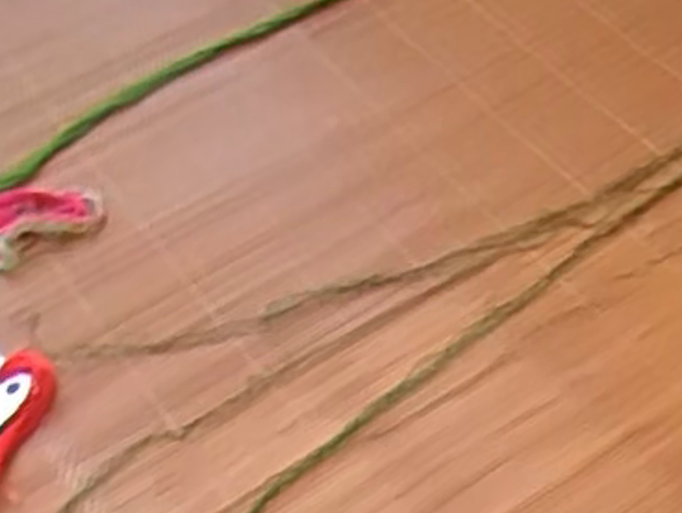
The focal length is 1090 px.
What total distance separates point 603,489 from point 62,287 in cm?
35.0

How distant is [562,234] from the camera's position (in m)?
0.677

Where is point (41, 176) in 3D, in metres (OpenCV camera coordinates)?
(-0.200, -0.052, 0.744)

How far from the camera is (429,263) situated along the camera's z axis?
66.8 cm

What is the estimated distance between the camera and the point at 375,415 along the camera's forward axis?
0.613 meters

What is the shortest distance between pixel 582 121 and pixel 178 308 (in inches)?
11.67

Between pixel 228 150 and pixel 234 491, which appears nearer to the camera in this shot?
pixel 234 491

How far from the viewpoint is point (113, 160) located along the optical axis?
0.745m

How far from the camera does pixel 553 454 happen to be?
595 millimetres

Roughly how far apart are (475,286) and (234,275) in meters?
0.150

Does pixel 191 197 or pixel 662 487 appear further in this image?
pixel 191 197

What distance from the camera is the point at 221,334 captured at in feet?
2.150

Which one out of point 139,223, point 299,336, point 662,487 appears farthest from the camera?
point 139,223

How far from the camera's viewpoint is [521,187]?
0.704 m

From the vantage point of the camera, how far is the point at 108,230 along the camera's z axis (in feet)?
2.341

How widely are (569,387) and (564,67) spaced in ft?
0.848

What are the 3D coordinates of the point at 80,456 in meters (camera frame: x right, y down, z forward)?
(-0.147, 0.114, 0.616)

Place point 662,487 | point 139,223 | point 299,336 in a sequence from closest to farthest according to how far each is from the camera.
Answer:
point 662,487 → point 299,336 → point 139,223

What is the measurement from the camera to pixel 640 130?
722 mm

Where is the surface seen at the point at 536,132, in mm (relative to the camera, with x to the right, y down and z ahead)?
(132, -83, 734)

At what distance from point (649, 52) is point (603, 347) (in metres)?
0.250

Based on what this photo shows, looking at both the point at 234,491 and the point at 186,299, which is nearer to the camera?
the point at 234,491

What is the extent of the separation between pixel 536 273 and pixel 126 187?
0.904 feet
